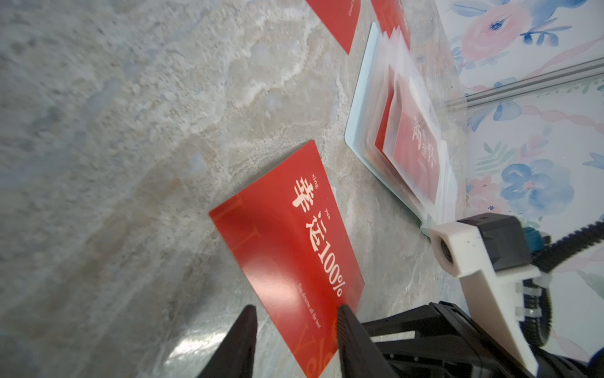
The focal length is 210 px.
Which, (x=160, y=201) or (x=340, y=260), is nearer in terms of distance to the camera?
(x=160, y=201)

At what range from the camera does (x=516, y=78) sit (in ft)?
2.045

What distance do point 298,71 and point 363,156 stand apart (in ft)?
0.303

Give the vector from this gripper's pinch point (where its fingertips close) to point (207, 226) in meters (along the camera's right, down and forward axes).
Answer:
(-0.044, -0.035, 0.007)

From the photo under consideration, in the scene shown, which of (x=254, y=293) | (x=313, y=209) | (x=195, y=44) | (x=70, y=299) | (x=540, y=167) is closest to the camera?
(x=70, y=299)

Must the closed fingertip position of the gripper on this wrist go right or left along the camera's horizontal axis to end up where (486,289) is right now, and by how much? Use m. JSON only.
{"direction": "right", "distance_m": 0.125}

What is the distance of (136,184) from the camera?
0.084 metres

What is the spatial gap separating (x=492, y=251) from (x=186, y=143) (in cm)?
18.9

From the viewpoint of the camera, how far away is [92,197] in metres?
0.075

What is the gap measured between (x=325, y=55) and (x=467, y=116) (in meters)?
0.778

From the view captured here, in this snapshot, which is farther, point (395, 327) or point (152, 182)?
point (395, 327)

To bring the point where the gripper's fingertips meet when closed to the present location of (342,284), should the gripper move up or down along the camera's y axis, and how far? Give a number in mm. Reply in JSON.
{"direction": "down", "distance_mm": 21}

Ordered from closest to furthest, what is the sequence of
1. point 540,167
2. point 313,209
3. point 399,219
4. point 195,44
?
point 195,44 → point 313,209 → point 399,219 → point 540,167

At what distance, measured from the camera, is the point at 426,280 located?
35.0cm

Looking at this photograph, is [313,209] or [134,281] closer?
[134,281]

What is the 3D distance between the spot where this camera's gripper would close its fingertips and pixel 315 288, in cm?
5.8

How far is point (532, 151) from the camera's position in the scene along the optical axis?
0.600 meters

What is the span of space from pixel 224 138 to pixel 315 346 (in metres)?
0.145

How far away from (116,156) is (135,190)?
0.013m

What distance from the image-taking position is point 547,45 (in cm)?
51.8

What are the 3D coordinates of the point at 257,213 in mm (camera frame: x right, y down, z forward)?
(-23, 11, 120)

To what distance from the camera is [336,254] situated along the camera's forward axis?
170 mm

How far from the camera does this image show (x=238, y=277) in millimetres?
114

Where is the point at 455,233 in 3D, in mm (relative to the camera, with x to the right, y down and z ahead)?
(107, 26, 142)

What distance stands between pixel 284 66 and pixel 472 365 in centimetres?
21.0

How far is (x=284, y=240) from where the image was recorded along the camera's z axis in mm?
132

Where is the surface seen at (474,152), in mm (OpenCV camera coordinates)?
(581, -123, 690)
